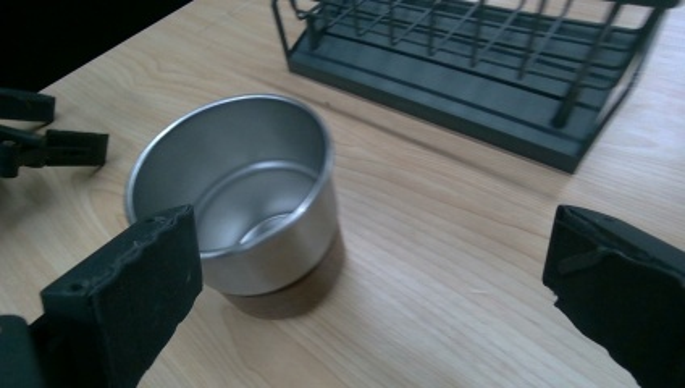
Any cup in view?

Yes

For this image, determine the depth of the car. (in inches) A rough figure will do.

Not visible

